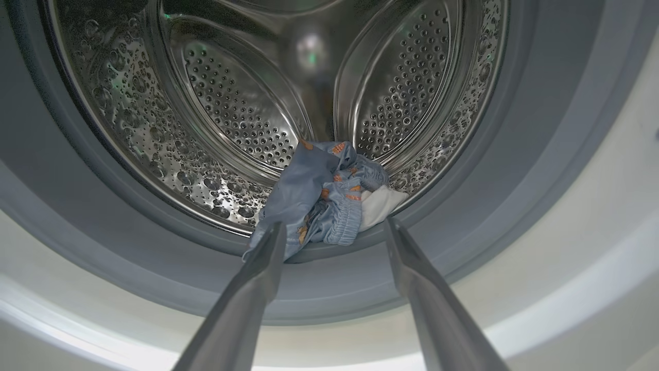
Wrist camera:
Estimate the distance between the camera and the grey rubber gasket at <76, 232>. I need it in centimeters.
about 15.2 cm
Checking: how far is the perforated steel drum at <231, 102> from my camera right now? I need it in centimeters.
about 48.3 cm
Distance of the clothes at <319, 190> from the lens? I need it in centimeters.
about 24.0 cm
